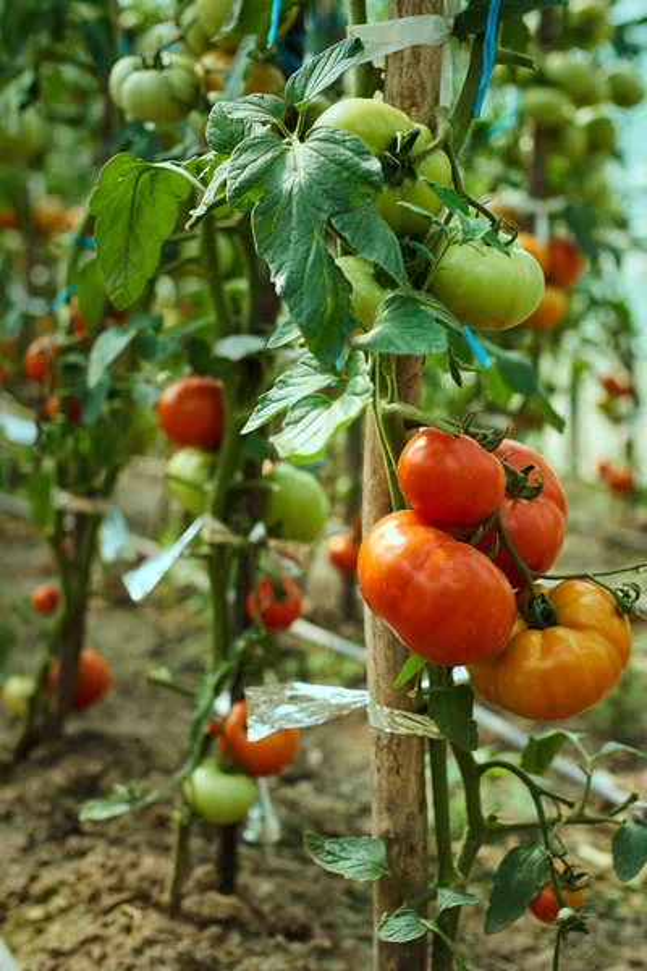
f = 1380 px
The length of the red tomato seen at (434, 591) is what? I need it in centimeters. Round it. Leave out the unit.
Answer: 9
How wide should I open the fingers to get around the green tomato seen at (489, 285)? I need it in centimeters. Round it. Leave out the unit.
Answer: 6
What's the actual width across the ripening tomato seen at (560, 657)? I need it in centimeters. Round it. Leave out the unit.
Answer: 9
